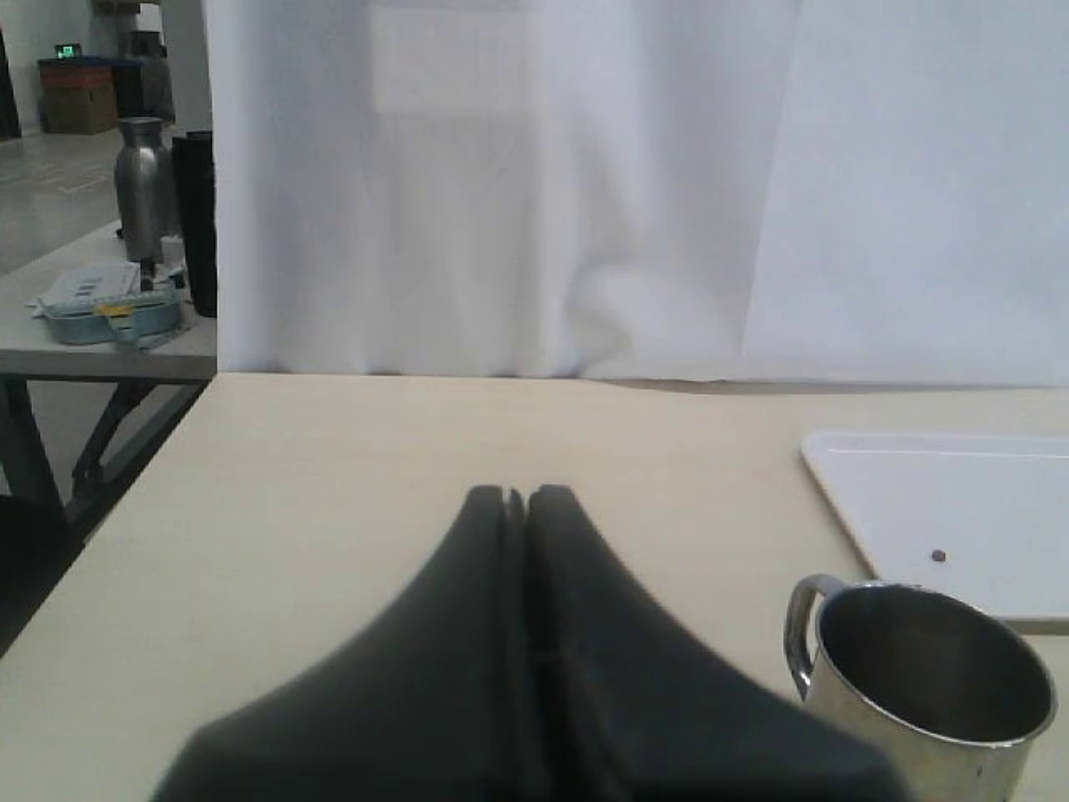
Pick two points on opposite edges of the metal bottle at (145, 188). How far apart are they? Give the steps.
Real span ≈ 17.5 cm
Edges: (137, 118), (153, 258)
Span in the image = √((153 − 137)² + (258 − 118)²) = 141 px
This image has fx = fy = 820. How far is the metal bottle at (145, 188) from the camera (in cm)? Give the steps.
Distance = focal length × real span / span in the image = 820 × 17.5 / 141 = 101.8 cm
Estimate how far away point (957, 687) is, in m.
0.317
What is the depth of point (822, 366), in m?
0.716
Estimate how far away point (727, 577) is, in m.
0.486
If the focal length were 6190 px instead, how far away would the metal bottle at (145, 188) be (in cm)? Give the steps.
Distance = focal length × real span / span in the image = 6190 × 17.5 / 141 = 768.3 cm
